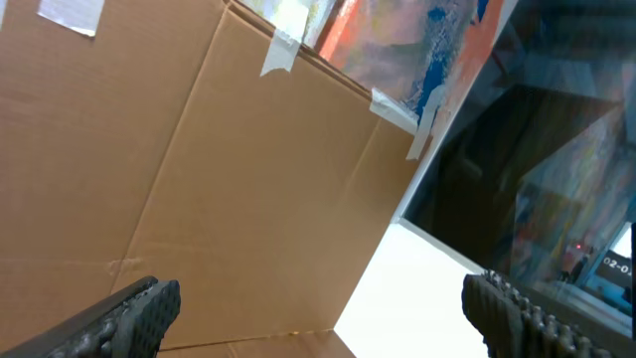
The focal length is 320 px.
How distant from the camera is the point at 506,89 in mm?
808

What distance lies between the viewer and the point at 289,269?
0.718 metres

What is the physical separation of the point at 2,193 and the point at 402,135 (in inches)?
27.32

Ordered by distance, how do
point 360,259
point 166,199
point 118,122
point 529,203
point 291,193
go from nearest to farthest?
point 118,122
point 166,199
point 291,193
point 529,203
point 360,259

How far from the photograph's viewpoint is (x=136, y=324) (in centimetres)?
8.0

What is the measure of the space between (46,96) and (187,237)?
0.275 meters

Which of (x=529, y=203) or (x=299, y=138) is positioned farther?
(x=529, y=203)

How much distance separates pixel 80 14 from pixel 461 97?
31.19 inches

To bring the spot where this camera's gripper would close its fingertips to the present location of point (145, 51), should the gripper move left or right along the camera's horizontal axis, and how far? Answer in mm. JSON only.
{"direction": "left", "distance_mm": 219}

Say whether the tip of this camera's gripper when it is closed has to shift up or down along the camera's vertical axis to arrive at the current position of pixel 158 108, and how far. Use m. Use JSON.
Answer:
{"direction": "up", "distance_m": 0.129}

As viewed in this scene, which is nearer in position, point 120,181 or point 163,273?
point 120,181

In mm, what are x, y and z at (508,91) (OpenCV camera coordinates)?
(471, -219, 804)

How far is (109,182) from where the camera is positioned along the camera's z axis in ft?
1.444

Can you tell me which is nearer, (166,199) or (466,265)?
(166,199)

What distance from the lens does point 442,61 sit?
0.730m

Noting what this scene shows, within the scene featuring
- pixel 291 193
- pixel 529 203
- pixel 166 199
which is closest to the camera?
pixel 166 199

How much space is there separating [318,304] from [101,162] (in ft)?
1.992

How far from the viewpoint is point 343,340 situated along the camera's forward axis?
87.7cm

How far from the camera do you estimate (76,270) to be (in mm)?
463

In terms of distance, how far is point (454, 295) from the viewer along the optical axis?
2.370ft

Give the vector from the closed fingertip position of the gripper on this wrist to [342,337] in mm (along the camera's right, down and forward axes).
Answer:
(60, 401, 789)

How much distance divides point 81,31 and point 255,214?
367 millimetres

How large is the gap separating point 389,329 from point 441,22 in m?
0.722

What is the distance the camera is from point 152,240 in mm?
509

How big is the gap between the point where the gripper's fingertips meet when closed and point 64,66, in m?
0.428

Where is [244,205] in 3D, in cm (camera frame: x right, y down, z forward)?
(-13.6, 4.7, 58.1)

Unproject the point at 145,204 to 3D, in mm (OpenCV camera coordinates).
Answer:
(-262, 37, 480)
